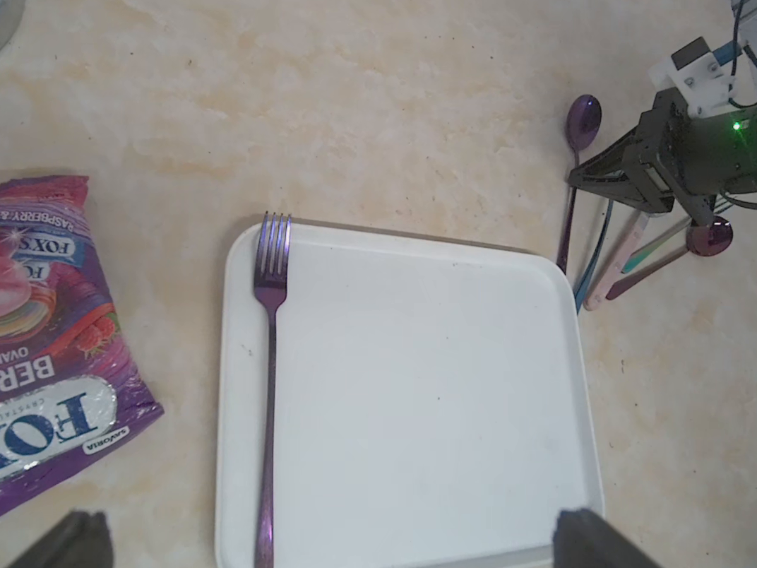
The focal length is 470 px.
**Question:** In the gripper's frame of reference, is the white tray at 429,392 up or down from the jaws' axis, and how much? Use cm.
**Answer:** down: 15.4 centimetres

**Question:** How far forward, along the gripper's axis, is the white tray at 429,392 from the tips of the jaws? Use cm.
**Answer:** 20.3 centimetres

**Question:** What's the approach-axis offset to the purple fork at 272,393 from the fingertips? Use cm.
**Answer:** 16.8 centimetres

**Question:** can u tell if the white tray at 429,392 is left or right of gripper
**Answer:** right

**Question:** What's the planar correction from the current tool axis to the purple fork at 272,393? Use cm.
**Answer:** left: 2.6 centimetres, down: 12.2 centimetres

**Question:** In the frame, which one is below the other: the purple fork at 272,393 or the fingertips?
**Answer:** the fingertips

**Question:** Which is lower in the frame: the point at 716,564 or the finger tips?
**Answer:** the point at 716,564

